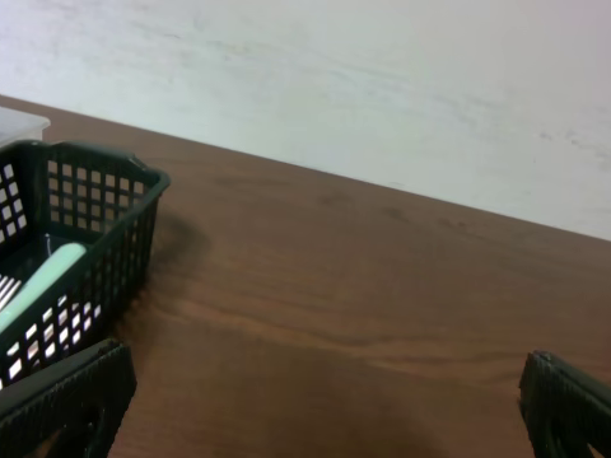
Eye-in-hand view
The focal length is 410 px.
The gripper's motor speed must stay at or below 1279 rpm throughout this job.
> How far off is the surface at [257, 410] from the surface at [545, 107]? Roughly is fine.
about 527 millimetres
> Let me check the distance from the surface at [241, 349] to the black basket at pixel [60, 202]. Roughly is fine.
about 198 millimetres
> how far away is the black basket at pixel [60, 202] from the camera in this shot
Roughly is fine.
about 353 millimetres
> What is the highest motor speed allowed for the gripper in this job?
1279 rpm
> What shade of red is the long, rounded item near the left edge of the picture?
The long, rounded item is not red; it is pale mint green.
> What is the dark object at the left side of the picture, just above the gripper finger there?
A perforated plastic basket
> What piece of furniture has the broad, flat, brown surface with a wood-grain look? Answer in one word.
Table
